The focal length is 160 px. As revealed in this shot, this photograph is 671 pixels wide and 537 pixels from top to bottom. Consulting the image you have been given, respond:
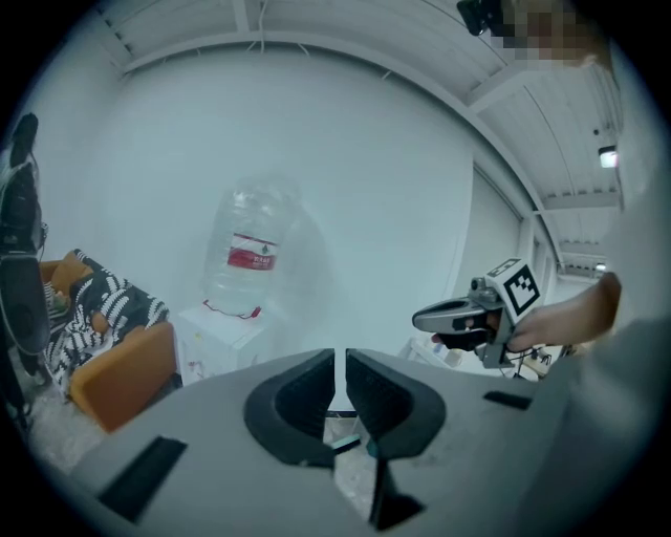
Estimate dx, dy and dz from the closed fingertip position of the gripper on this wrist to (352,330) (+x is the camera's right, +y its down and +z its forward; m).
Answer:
(0.088, 0.322, 0.809)

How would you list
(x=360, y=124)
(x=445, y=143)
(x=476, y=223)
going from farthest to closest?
(x=476, y=223), (x=445, y=143), (x=360, y=124)

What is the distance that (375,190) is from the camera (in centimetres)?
83.6

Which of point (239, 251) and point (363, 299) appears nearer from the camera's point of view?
point (239, 251)

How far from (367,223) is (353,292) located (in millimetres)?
392

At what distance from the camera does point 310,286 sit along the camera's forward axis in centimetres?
83.8

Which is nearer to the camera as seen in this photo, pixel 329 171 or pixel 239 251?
pixel 239 251

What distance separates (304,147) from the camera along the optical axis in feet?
2.398

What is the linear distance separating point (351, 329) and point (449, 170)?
1.320 metres

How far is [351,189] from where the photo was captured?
0.811 meters

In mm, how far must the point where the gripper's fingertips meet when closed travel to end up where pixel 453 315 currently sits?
162

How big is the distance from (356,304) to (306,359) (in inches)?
33.11

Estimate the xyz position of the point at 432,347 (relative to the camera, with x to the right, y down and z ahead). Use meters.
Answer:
(0.582, 0.480, 0.820)

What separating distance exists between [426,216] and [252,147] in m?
1.117

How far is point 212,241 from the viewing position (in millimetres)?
427

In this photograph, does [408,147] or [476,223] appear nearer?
[408,147]

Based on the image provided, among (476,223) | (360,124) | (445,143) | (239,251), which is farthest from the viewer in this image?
(476,223)

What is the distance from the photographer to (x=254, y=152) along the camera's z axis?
685 millimetres

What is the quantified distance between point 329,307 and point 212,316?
576 mm

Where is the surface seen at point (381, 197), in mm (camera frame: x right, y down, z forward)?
(254, -412, 847)

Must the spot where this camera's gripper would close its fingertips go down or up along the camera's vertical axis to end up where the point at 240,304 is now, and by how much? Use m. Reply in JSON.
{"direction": "down", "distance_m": 0.077}

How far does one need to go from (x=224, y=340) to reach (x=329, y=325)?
0.580 m

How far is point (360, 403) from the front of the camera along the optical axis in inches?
3.36

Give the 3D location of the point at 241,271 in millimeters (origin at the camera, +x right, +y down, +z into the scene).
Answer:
(-313, 7, 475)

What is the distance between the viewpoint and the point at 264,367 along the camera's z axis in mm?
72

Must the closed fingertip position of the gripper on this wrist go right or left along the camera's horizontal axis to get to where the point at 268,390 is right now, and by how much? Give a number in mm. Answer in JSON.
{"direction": "left", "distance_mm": 36}

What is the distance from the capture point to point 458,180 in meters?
0.934
